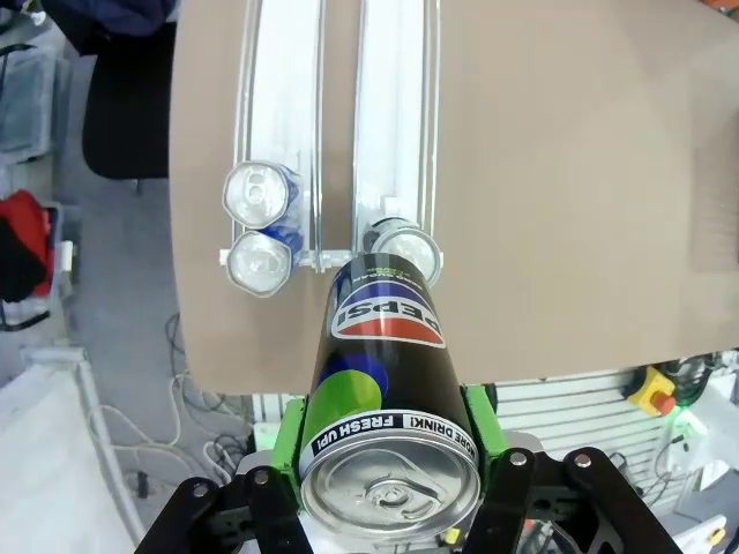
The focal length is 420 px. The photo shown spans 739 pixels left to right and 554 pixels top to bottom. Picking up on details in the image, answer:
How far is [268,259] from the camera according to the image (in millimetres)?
313

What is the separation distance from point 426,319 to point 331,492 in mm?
76

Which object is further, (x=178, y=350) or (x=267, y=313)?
(x=178, y=350)

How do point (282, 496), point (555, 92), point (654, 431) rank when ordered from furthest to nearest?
1. point (654, 431)
2. point (555, 92)
3. point (282, 496)

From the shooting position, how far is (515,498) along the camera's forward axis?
3.40 inches

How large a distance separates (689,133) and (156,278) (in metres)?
1.514

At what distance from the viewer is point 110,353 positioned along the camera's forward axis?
1372 mm

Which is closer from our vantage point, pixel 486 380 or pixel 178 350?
pixel 486 380

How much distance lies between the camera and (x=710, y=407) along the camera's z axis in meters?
0.679

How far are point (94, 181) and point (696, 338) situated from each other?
5.716 feet

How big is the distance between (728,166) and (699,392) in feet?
1.631

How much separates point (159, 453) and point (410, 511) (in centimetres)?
175.2

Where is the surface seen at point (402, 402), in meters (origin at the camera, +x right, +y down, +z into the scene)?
(0.007, 0.028, 0.111)

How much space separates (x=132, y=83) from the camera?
80.2 centimetres

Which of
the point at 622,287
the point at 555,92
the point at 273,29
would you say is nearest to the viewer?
the point at 273,29

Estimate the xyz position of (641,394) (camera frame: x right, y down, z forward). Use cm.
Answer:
(49.6, 18.0, 66.3)

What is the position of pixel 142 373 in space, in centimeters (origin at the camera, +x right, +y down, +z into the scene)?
(-89.4, 28.7, 140.4)

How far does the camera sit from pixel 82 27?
0.614 meters

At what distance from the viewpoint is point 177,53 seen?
380mm

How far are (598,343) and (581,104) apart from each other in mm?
318

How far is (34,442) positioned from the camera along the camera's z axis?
102.6 centimetres

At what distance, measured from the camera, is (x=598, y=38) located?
1.352 ft

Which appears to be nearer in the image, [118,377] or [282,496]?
[282,496]
